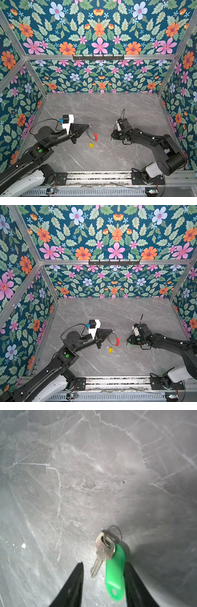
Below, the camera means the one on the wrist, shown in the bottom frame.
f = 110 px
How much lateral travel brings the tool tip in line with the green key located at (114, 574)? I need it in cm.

1.2 cm to the right

